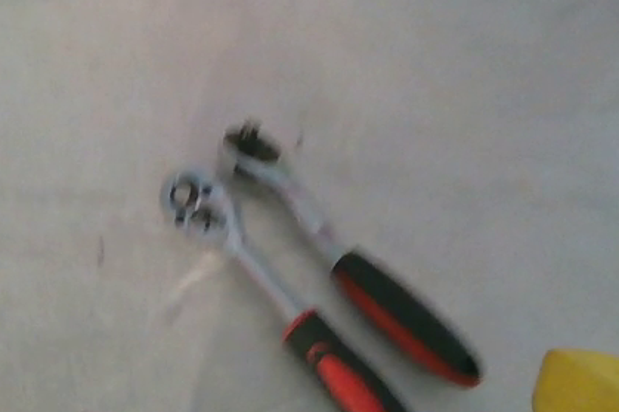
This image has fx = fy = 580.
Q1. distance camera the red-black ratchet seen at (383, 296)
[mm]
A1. 225

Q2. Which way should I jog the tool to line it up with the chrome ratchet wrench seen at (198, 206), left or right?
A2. left

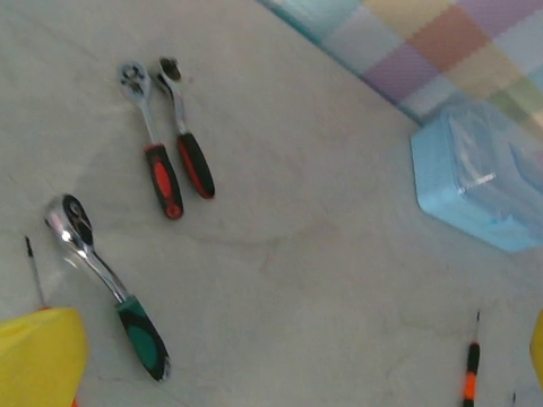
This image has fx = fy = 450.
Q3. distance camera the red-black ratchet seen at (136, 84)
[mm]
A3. 400

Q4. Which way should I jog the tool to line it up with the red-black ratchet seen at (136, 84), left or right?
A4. left

